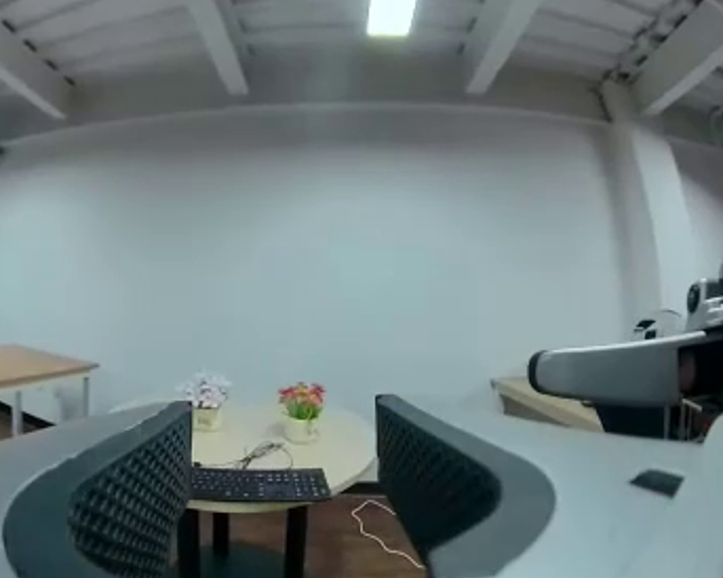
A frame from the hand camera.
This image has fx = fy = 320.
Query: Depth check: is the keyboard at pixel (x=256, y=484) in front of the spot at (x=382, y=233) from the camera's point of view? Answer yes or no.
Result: Yes.
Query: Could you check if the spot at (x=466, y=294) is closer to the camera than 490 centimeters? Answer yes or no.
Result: Yes.
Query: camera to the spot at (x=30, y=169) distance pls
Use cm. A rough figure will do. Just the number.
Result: 179
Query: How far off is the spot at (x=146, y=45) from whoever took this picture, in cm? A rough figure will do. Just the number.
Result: 156
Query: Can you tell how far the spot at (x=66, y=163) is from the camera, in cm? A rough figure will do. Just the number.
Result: 184
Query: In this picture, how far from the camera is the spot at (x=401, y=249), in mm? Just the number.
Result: 2067
